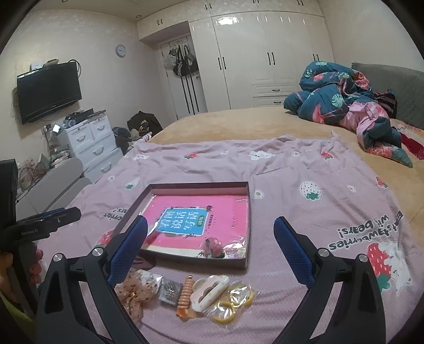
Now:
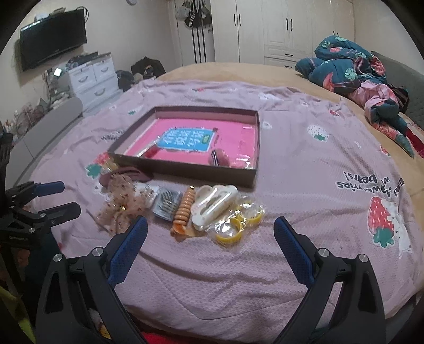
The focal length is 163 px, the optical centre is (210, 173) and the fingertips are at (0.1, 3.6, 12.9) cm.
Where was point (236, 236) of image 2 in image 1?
[230, 317]
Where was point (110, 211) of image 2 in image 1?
[123, 297]
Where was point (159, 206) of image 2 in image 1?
[163, 293]
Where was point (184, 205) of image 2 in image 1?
[185, 293]
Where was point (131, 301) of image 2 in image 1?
out of view
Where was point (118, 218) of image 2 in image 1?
[130, 302]
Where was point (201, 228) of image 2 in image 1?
[200, 312]
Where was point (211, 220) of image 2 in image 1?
[208, 306]
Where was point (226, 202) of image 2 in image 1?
[219, 291]
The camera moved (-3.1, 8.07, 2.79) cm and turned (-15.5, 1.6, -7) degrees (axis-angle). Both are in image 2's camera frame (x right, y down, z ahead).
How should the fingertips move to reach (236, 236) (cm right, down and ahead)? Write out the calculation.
Match in image 1: (230, 317)
Lens distortion: large, but it mostly cancels out here
With the camera's turn undone = (230, 317) rotated by (15.5, -1.6, 7) degrees = (210, 253)
Parallax in x = 210 − 236 = -26 px
Pixels from centre = 210 − 210 = 0 px
Depth = (focal length × move right − pixels from centre × move ahead) ÷ parallax = (163 × (-3.1) − 0 × 2.79) ÷ (-26) = (-505.3 − 0) ÷ (-26) = -505.3 ÷ (-26) = 19.4 cm
Right of the camera ≈ 3.3 cm
Down from the camera ≈ 8.0 cm
Offset = (right, down, depth) − fingertips = (3.3, 8.0, 19.4) − (0.1, 3.6, 12.9) = (3.2, 4.4, 6.5) cm
If I closed now, would that point be between the fingertips? no
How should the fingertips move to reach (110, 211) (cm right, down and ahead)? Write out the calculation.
Match in image 1: (123, 297)
Lens distortion: too large to triangulate
Depth by eye ≈ 20.7 cm
Right of the camera ≈ -15.0 cm
Down from the camera ≈ 5.7 cm
Offset = (right, down, depth) − fingertips = (-15.0, 5.7, 20.7) − (0.1, 3.6, 12.9) = (-15.1, 2.1, 7.8) cm
If I closed now, would that point be between the fingertips? no
